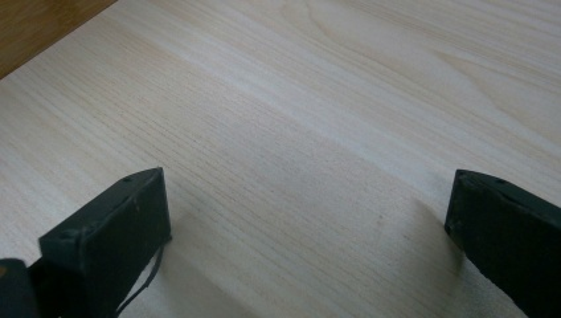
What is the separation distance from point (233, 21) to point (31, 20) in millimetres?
116

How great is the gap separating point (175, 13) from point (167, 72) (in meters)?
0.050

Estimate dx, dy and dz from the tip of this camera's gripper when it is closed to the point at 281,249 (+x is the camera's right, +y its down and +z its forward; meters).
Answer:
(-0.008, 0.029, 0.006)

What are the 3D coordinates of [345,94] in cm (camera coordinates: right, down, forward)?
(3.6, -3.5, 15.3)

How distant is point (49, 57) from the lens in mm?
170

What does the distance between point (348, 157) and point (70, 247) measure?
0.111m

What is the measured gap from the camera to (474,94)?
5.98 inches

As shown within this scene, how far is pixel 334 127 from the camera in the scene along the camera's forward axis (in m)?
0.144

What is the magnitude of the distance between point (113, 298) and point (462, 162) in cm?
14.6

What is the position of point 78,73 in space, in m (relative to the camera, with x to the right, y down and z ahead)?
(-0.115, -0.050, 0.164)

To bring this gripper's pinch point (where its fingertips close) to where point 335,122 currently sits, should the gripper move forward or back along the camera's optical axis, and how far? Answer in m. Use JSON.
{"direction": "forward", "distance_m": 0.033}

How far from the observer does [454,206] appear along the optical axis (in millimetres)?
94

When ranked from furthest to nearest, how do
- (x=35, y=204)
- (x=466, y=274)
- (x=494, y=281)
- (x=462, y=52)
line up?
1. (x=462, y=52)
2. (x=35, y=204)
3. (x=466, y=274)
4. (x=494, y=281)

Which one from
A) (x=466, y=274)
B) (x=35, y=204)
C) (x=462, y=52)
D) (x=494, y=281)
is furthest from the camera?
(x=462, y=52)

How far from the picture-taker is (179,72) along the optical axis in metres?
0.162

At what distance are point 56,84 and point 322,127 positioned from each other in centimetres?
15.1

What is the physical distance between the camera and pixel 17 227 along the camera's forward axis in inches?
4.93

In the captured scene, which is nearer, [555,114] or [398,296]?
[398,296]

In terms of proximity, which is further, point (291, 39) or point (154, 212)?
point (291, 39)

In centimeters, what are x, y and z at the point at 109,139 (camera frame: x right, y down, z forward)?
(-8.5, -1.0, 14.3)

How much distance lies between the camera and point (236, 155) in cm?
13.8

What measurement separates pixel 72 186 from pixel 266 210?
9.2 cm

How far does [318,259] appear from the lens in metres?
0.116

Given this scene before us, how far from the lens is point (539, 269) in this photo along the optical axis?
0.069 metres

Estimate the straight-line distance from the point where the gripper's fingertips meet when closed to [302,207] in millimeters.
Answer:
19

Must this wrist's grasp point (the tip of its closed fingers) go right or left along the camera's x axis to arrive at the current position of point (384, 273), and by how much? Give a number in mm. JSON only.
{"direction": "right", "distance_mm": 33}
